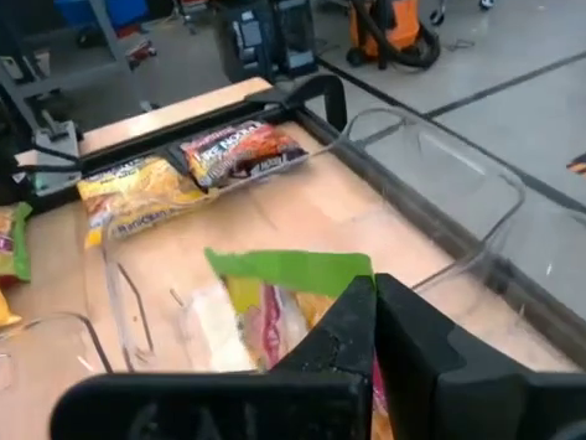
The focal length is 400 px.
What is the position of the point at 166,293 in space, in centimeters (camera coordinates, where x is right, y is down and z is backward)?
(-11.3, 6.6, -37.1)

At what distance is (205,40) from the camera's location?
11.925 feet

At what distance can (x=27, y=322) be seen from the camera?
372 millimetres

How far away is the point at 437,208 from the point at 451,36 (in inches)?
122.16

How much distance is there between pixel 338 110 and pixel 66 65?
2499mm

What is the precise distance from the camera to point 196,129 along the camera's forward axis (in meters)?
0.58

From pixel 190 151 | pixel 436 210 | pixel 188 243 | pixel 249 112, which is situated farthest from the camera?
pixel 249 112

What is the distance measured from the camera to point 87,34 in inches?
109.36

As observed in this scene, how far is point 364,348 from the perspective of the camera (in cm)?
6.4

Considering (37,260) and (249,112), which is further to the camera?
(249,112)

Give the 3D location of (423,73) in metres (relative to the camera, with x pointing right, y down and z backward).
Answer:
(0.847, -0.952, -2.536)

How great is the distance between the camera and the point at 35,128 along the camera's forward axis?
232.5 cm

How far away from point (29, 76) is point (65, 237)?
239.8 centimetres

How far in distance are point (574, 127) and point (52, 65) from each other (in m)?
2.95

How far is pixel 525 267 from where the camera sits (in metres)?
0.30

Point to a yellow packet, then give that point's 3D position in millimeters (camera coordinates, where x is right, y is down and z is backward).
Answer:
(135,193), at (-164, -27, -437)

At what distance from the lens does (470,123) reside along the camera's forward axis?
2.01 m
